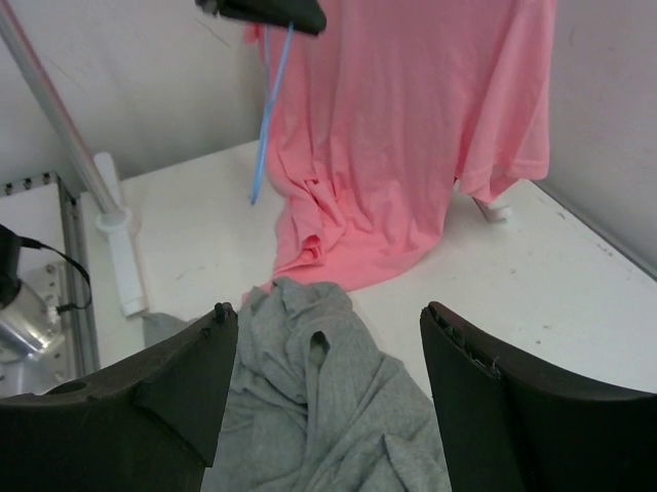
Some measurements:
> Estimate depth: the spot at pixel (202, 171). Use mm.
It's about 715 mm away.
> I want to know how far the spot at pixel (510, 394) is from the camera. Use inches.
It's 2.9 in away.
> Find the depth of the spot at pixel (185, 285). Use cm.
Depth: 55.4 cm.
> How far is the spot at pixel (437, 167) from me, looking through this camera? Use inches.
That's 19.6 in.
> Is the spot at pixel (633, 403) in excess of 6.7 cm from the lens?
No
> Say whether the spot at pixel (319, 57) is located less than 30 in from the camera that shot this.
Yes
